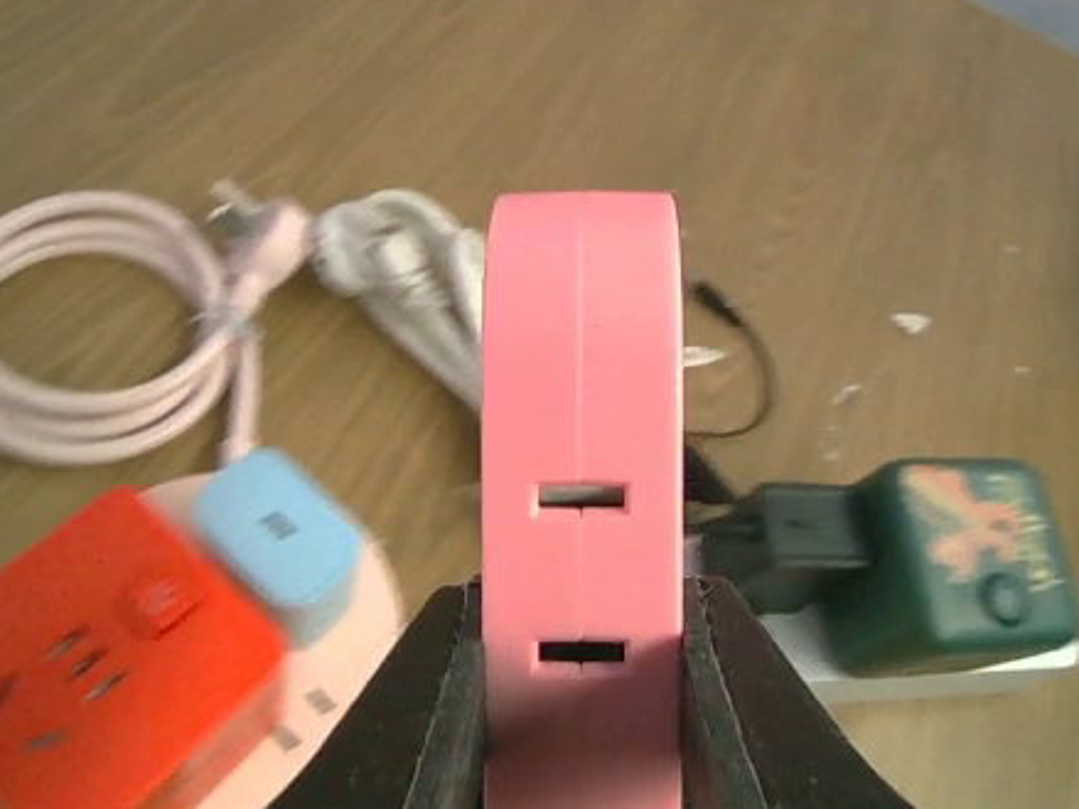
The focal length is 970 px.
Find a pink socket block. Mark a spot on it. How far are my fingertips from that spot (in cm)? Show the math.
Where the fingertips would meet: at (586, 643), depth ≈ 9.5 cm
Pink socket block: at (578, 507), depth ≈ 8.0 cm
Forward = object depth − fingertip depth = 8.0 − 9.5 = -1.5 cm
Right of the fingertips ≈ -0.1 cm
Down from the fingertips ≈ -1.7 cm
Total distance = √(forward² + right² + down²) = √((-1.5)² + (-0.1)² + (-1.7)²) = 2.3 cm
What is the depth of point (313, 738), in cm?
25.8
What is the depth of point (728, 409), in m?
0.402
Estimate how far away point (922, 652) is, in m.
0.273
